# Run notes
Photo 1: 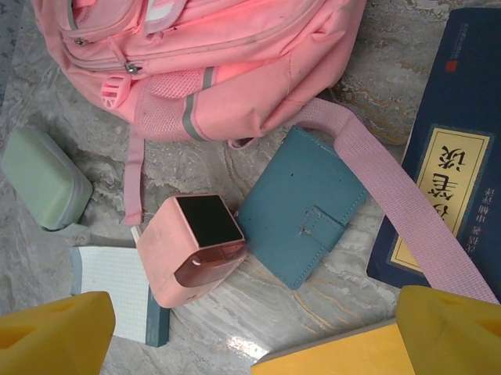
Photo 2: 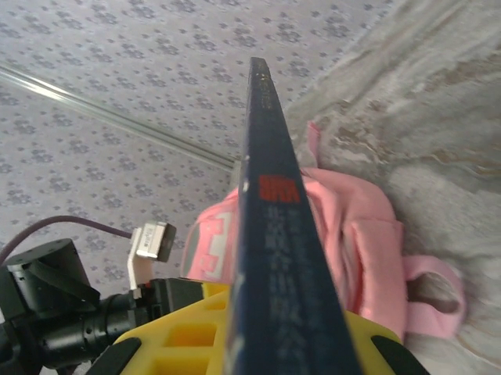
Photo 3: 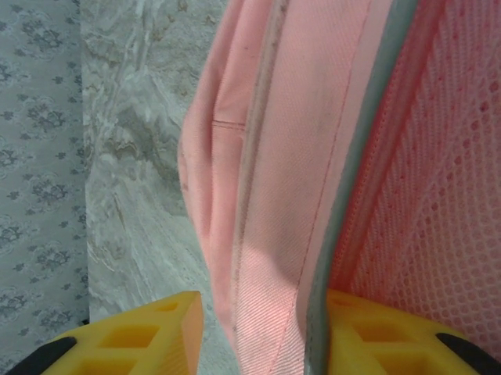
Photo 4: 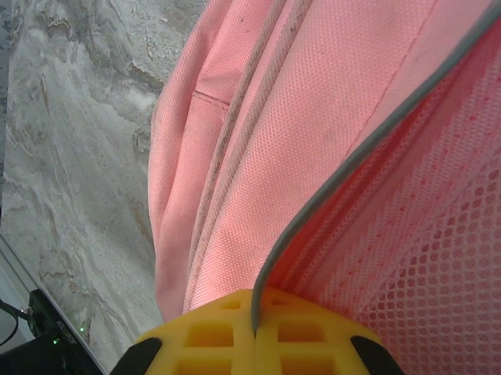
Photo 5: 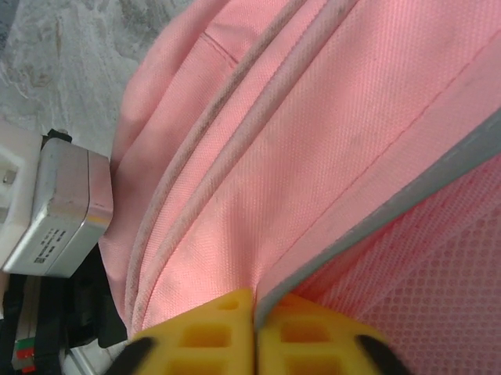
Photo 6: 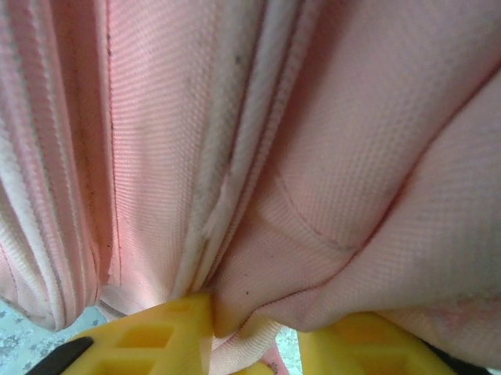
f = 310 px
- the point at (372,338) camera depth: 0.062 m.
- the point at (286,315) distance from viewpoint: 0.068 m.
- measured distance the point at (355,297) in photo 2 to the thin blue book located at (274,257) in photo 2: 0.237 m.
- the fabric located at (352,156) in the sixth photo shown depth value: 0.050 m.
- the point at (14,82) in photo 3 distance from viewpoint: 0.416 m.
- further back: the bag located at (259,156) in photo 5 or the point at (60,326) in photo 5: The point at (60,326) in photo 5.
